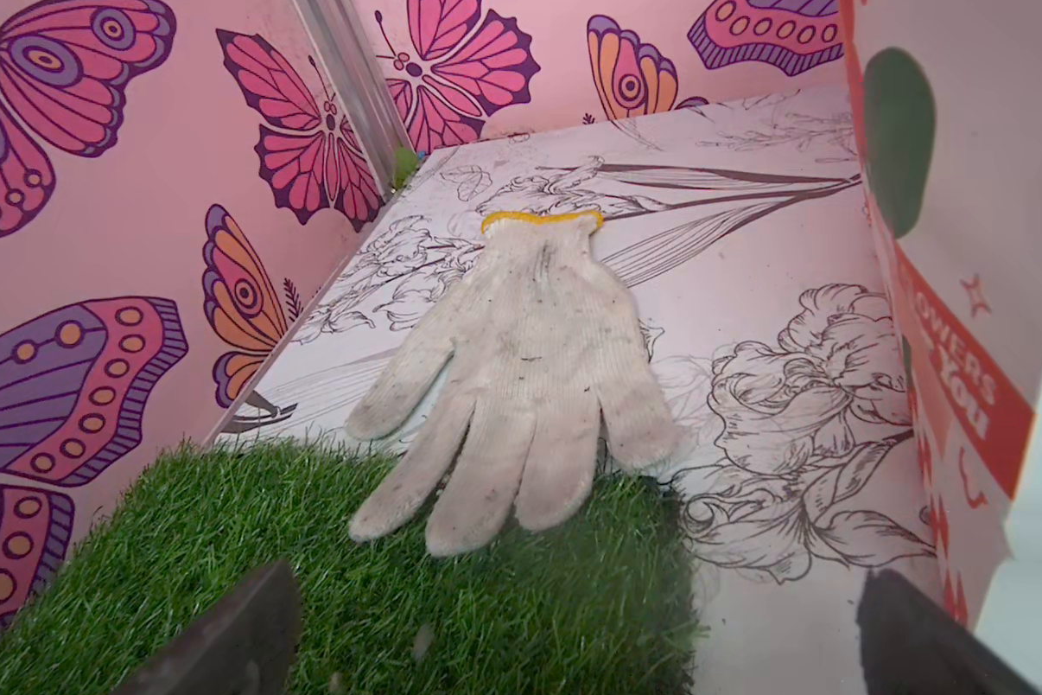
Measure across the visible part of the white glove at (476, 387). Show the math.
Actual size: about 14.4 cm
Edges: (348, 438), (641, 323)
Size in pixels = sqrt((641 - 348)^2 + (438 - 323)^2) = 315 px
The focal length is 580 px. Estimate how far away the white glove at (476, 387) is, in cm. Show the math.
Distance from the camera = focal length * actual size / size in pixels = 580 * 14.4 / 315 = 26.5 cm
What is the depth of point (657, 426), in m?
0.225
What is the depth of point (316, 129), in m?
0.501
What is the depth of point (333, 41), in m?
0.502
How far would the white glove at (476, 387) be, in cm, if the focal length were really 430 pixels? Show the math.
Distance from the camera = focal length * actual size / size in pixels = 430 * 14.4 / 315 = 19.7 cm
